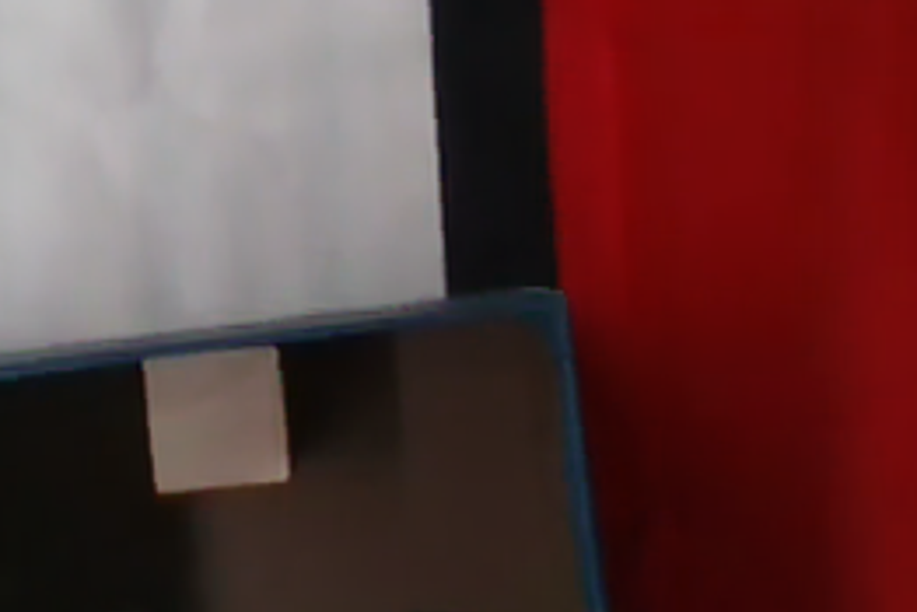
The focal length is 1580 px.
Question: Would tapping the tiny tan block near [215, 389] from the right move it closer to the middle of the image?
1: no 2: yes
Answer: 1

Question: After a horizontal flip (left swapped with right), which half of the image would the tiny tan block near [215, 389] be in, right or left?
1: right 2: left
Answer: 1

